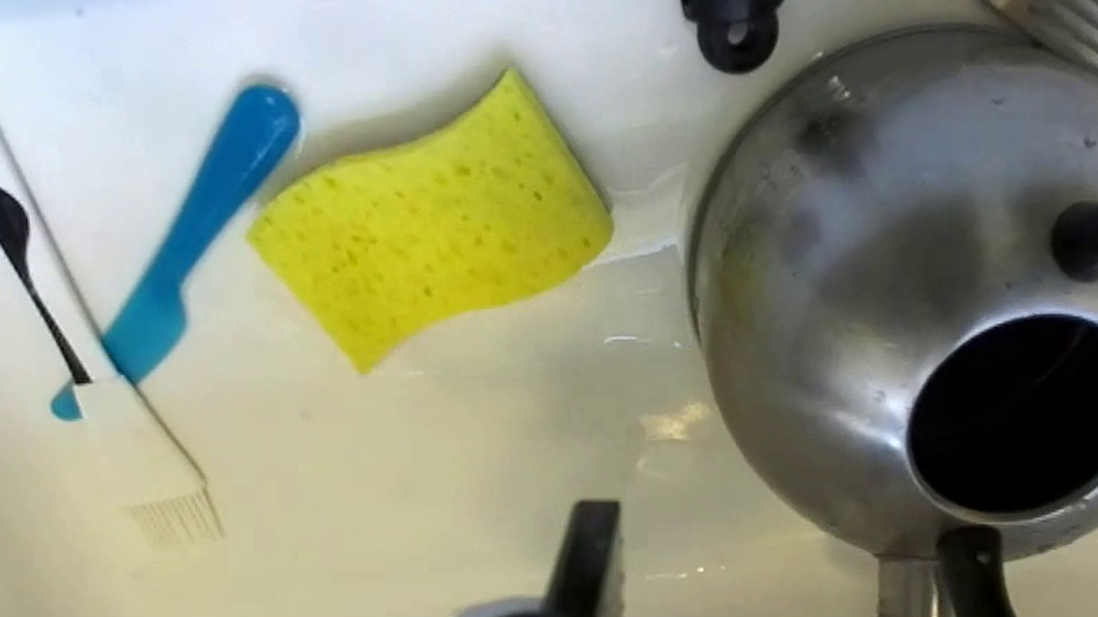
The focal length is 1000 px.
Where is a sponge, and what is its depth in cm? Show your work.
Location: (434, 229)
Endpoints: (300, 299), (573, 157)
Span in the image = √((573 - 300)² + (299 - 157)²) = 308 px
True span ≈ 12.0 cm
Depth = focal length · true span / span in the image = 1000 · 12.0 / 308 = 39.0 cm
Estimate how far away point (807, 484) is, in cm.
32.8
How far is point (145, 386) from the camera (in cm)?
41.2
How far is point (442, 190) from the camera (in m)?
0.370
